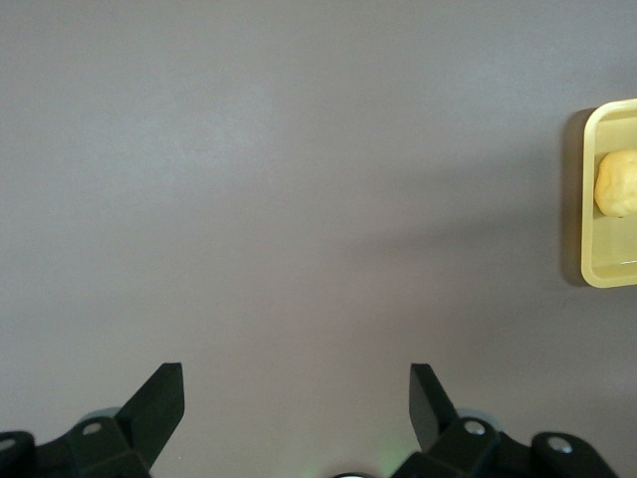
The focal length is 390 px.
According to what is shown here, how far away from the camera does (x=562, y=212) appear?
22.02 inches

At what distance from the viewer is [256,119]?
0.53 m

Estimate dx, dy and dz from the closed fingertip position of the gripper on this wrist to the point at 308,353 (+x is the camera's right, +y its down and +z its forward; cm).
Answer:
(-1.1, 11.0, 44.1)

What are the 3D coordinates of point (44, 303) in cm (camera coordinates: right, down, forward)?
(-42.9, 9.3, 59.1)

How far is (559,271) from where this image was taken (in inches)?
22.72

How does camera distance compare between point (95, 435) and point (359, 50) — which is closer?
point (95, 435)

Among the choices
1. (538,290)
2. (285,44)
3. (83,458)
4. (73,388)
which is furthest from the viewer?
(73,388)

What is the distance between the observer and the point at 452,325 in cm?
59.5

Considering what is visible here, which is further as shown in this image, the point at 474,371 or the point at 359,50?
the point at 474,371

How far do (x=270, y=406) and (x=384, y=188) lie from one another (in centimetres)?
39.2

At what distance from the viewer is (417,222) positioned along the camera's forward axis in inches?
22.17

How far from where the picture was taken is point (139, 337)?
60.2cm

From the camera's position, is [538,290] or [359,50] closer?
[359,50]

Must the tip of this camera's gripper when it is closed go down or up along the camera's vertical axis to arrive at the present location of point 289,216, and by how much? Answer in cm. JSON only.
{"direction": "up", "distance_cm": 10.1}

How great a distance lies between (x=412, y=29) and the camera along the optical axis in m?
0.51

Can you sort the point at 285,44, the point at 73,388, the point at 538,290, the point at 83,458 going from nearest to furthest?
the point at 83,458, the point at 285,44, the point at 538,290, the point at 73,388

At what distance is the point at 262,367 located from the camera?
61.1cm

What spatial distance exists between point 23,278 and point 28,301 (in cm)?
3.7

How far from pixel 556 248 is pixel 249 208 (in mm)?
459

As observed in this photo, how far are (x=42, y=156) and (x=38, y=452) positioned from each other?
0.57 meters

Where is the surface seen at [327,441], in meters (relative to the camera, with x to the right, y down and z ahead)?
(0.011, 0.330, 0.639)

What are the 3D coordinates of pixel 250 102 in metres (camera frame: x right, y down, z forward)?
(-0.098, -0.194, 0.529)

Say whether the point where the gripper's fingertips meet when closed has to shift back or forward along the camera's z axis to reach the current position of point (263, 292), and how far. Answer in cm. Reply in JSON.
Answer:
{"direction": "forward", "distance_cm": 42.1}

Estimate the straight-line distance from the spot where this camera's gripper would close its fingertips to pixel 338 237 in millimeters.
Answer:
412

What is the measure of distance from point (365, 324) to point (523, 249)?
0.26 metres

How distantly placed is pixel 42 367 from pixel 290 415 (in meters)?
0.41

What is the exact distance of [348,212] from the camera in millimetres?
560
